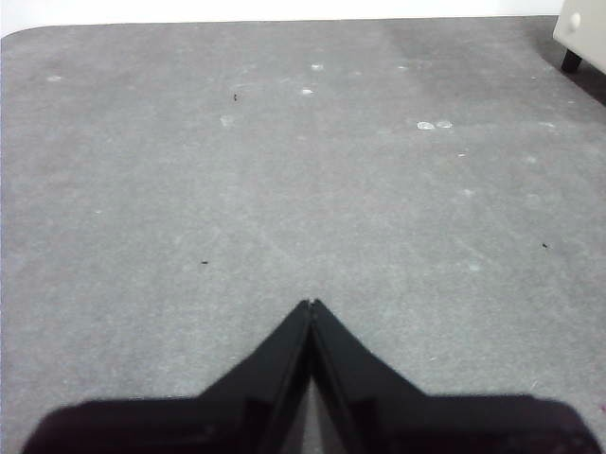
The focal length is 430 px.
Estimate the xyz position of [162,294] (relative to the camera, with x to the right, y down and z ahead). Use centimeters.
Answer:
(-8.7, 3.9, 25.3)

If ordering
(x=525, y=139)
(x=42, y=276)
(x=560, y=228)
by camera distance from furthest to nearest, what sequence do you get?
1. (x=525, y=139)
2. (x=560, y=228)
3. (x=42, y=276)

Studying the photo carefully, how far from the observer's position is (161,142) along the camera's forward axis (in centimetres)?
38.4

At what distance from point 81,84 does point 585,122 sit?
1.711 ft

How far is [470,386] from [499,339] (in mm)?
35

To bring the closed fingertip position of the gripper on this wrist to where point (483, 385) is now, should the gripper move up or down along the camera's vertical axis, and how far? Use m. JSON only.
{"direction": "down", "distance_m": 0.047}

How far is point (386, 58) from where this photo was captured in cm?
53.9

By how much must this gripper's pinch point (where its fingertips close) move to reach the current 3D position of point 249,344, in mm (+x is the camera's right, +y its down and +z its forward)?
(-33, 32, 104)

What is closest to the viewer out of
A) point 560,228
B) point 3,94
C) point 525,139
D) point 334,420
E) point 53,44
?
point 334,420

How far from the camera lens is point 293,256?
10.86 inches

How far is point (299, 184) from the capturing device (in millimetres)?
335

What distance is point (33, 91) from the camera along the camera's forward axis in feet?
1.526

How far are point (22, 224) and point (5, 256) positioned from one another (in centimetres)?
3.2

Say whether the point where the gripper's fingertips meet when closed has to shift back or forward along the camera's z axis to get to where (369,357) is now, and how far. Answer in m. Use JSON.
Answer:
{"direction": "back", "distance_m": 0.029}

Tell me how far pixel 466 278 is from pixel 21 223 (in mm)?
300

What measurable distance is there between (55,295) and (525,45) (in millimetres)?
605

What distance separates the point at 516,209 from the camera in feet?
1.022

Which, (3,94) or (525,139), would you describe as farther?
(3,94)

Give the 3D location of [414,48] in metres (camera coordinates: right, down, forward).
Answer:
(0.135, -0.233, 0.562)

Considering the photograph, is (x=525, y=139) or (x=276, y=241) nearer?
(x=276, y=241)

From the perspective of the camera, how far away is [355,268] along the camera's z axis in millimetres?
268

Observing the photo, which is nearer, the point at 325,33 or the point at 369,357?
the point at 369,357

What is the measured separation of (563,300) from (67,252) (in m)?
0.305

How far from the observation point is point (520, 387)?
20.8 cm

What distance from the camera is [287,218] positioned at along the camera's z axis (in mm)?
305

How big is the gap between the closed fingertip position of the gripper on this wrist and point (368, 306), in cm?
12.7

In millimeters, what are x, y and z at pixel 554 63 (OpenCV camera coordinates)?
(294, -198, 521)
